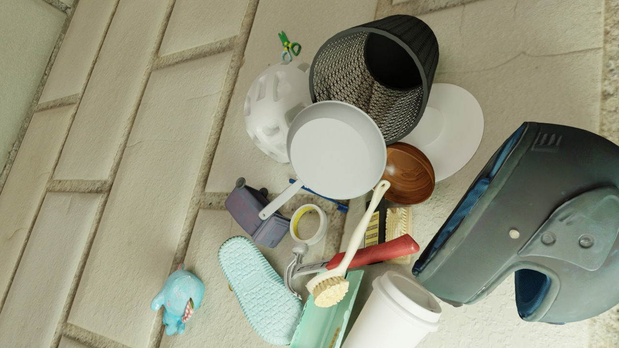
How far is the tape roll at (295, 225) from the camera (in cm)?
101.7
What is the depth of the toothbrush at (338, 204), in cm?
103.4
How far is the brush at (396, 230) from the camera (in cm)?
87.2
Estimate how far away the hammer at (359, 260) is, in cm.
87.5
